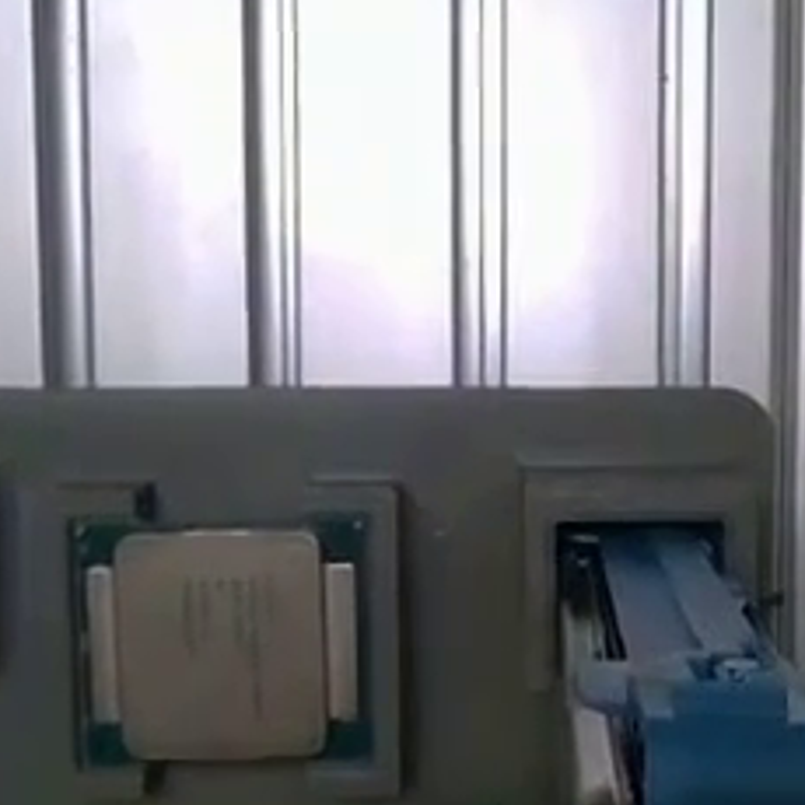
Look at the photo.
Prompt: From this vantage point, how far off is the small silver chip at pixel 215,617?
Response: 245 millimeters

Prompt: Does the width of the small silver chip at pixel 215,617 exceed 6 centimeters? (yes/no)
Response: no

